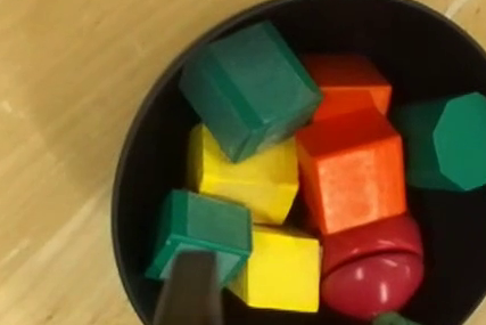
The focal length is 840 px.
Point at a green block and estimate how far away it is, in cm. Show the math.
Position in the image: (248, 88)
Edge pixels: (203, 121), (296, 57)
Span in the image = √((296 - 203)² + (121 - 57)²) = 113 px
Physical span ≈ 4.3 cm
Depth = focal length · physical span / span in the image = 840 · 4.3 / 113 = 32.0 cm
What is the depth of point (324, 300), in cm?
36.8
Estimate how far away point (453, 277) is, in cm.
37.0
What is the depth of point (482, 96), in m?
0.337
